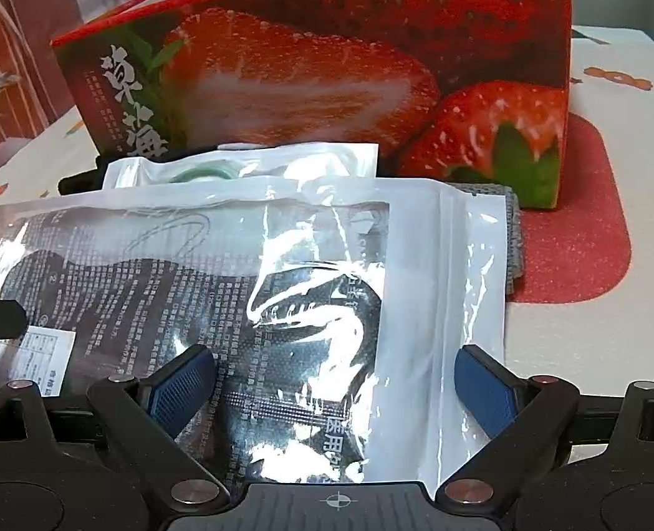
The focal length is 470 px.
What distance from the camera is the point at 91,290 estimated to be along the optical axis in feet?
0.612

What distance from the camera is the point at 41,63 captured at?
0.492m

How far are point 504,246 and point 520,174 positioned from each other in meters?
0.052

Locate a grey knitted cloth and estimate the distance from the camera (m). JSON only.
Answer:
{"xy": [511, 234], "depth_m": 0.181}

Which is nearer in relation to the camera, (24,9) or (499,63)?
(499,63)

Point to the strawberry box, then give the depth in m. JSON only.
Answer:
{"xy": [329, 77], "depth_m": 0.202}

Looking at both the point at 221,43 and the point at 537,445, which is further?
the point at 221,43

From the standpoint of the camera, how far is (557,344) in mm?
163

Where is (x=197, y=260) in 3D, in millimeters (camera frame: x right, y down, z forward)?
(-50, -2, 176)

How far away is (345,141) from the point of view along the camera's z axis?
0.738 ft

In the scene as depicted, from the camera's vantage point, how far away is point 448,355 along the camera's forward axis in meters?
0.151

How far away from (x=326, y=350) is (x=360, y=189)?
62 mm

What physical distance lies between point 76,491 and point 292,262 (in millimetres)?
117

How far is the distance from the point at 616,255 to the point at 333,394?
14.5 cm

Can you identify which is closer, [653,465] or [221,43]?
[653,465]

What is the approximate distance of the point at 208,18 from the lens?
0.197 meters

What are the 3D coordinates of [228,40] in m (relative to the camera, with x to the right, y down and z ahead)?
(-0.048, -0.108, 0.203)

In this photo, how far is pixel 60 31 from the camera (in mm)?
504

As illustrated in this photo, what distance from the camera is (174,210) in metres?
0.195
